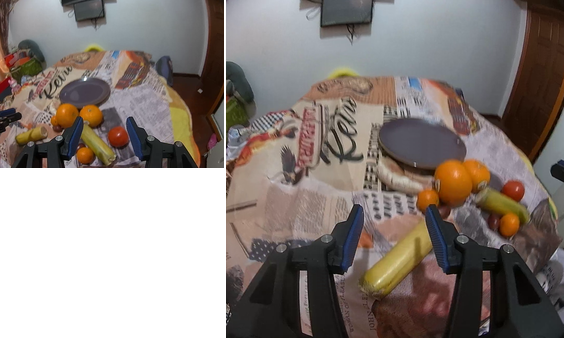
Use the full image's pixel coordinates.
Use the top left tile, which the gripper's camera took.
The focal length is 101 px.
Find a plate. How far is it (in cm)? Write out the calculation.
Location: (84, 91)
Endpoints: (59, 97), (110, 87)
Apparent size = sqrt((110 - 59)**2 + (97 - 87)**2) = 52 px
Real size ~ 19.3 cm
Depth = focal length * real size / apparent size = 101 * 19.3 / 52 = 37.5 cm
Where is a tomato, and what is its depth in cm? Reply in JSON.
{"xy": [117, 136], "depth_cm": 19.7}
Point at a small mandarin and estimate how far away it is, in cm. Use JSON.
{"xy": [54, 120], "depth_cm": 25.5}
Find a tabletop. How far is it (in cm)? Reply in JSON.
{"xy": [147, 104], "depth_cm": 30.3}
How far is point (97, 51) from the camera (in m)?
1.34
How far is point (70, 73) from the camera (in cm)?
53.1
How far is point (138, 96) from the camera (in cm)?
33.5
